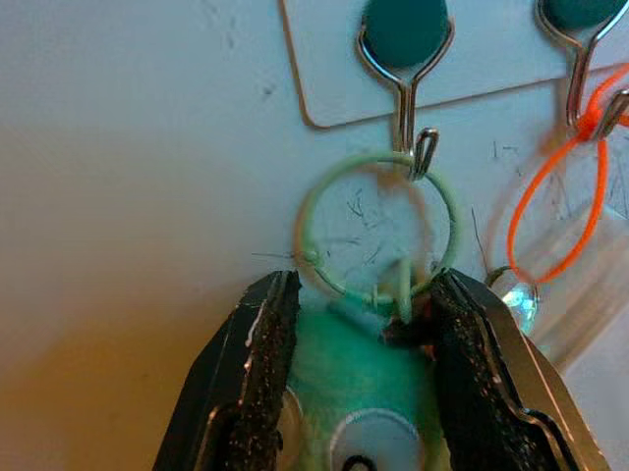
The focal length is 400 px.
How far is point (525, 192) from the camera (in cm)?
10.9
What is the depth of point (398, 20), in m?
0.087
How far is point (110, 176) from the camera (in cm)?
9.7
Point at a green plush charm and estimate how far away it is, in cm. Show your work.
Position in the image: (407, 29)
Endpoints: (366, 33), (446, 33)
Apparent span = 446 - 366 = 80 px
Real span ≈ 1.9 cm
Distance from the camera = focal length * real span / apparent span = 400 * 1.9 / 80 = 9.5 cm
